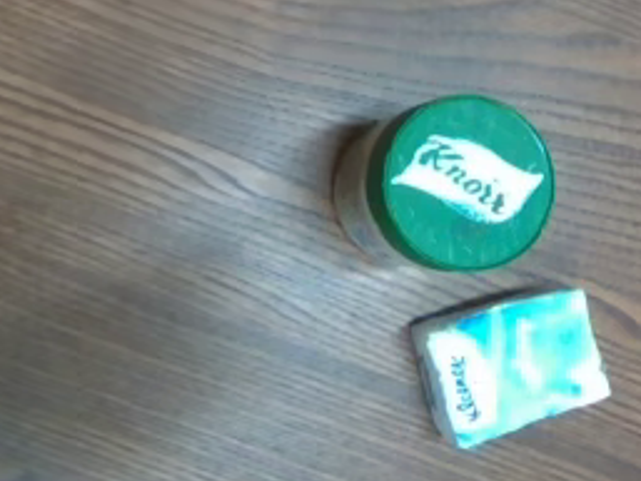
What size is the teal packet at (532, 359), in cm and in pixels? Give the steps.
Actual size: about 7.7 cm
Opposite edges: (427, 389), (595, 342)
Size in the image = sqrt((595 - 427)^2 + (389 - 342)^2) = 174 px
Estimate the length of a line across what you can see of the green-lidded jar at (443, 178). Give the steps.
Actual size: about 6.2 cm
Opposite edges: (443, 100), (443, 270)
Size in the image = 270 - 100 = 170 px
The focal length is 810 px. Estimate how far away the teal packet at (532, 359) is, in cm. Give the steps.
Depth = focal length * actual size / size in the image = 810 * 7.7 / 174 = 35.8 cm
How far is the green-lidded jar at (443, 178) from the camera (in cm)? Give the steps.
Depth = focal length * actual size / size in the image = 810 * 6.2 / 170 = 29.5 cm
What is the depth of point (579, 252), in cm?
38.6
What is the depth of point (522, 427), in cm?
37.7
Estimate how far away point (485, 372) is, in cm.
34.8
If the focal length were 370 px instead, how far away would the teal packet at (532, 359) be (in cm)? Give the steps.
Depth = focal length * actual size / size in the image = 370 * 7.7 / 174 = 16.4 cm
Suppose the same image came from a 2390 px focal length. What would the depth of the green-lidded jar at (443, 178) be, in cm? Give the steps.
Depth = focal length * actual size / size in the image = 2390 * 6.2 / 170 = 87.2 cm
